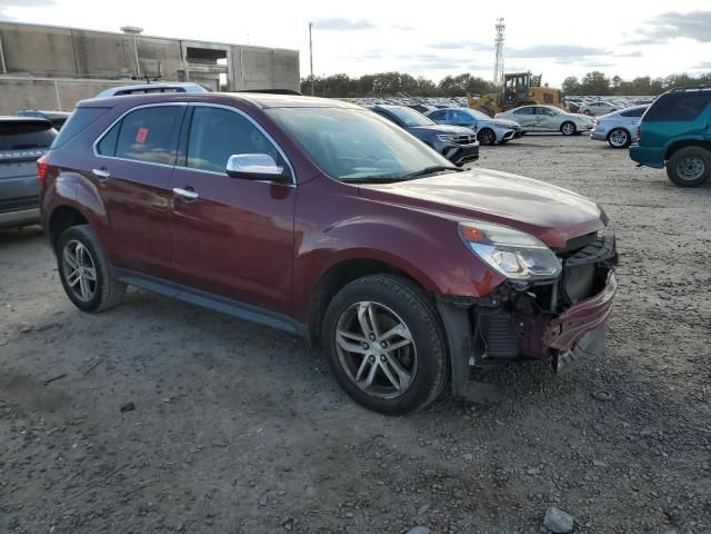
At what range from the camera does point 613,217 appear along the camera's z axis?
863cm

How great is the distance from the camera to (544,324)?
9.71 ft

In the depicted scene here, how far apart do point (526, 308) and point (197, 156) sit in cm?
245

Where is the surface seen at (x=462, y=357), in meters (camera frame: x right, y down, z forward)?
(0.56, 0.47, 3.02)

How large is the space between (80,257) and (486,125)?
21.2 m

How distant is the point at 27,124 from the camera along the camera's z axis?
766 centimetres

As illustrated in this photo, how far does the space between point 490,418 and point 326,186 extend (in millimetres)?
1643

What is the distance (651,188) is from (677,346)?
823 centimetres

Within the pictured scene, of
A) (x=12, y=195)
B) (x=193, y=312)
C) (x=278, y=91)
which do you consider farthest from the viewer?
(x=12, y=195)

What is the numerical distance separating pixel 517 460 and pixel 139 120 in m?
3.62

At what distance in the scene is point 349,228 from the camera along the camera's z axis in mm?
3260

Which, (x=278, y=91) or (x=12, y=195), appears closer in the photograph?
(x=278, y=91)

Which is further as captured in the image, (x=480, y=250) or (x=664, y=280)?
(x=664, y=280)

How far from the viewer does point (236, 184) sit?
3.74 meters

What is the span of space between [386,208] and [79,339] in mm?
2831

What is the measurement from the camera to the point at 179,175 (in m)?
4.06

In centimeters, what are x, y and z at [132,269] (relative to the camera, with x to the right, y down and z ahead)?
(-176, 2, 459)

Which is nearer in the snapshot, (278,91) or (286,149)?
(286,149)

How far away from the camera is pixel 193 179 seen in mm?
3963

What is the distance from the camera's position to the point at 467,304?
9.59 ft

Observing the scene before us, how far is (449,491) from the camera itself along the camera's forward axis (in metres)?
2.73

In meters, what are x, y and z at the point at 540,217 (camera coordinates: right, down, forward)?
(1.02, -0.27, 3.21)

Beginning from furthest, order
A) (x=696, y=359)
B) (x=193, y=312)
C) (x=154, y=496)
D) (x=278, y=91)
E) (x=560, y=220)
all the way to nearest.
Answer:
(x=278, y=91)
(x=193, y=312)
(x=696, y=359)
(x=560, y=220)
(x=154, y=496)
